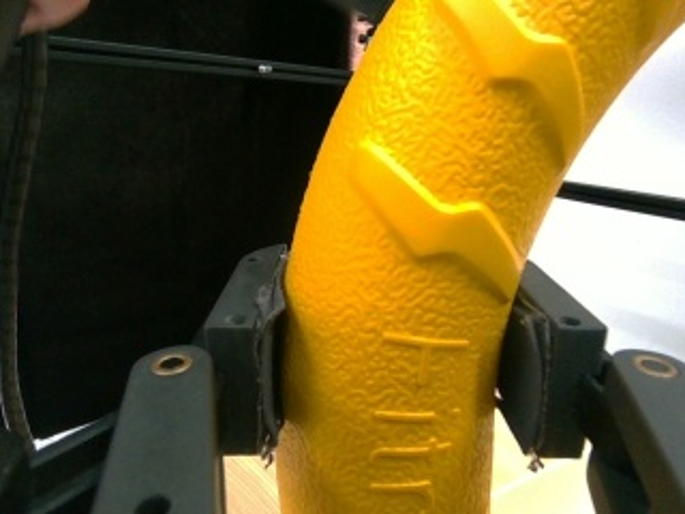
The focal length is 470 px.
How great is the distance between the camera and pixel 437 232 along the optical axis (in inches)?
2.56

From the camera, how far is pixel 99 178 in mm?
980

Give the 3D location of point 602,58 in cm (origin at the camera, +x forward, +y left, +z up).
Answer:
(6.1, -3.4, 2.6)

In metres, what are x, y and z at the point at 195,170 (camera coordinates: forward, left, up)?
(1.102, 0.347, 0.205)

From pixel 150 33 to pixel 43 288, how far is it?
0.57 m

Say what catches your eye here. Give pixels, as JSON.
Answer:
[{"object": "ring", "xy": [405, 290]}]

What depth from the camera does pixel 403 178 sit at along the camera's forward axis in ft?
0.21

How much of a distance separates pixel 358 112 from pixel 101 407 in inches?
50.09

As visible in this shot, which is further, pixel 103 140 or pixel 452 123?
pixel 103 140

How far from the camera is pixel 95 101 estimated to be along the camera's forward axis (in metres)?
0.93

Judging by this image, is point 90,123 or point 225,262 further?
point 225,262

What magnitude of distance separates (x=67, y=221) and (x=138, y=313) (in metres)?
0.27

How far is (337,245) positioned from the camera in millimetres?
70

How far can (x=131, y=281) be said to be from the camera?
108.6cm

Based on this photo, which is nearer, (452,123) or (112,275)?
(452,123)

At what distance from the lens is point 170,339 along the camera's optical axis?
1194mm

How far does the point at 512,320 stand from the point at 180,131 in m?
1.09

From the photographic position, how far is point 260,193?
1236mm
